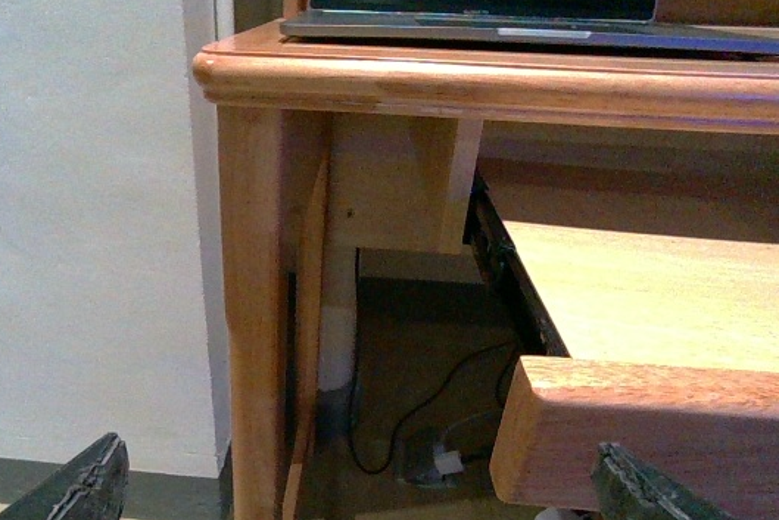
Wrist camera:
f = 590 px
distance, fingertips to the desk leg @ (256, 417) (centimeters)	33.6
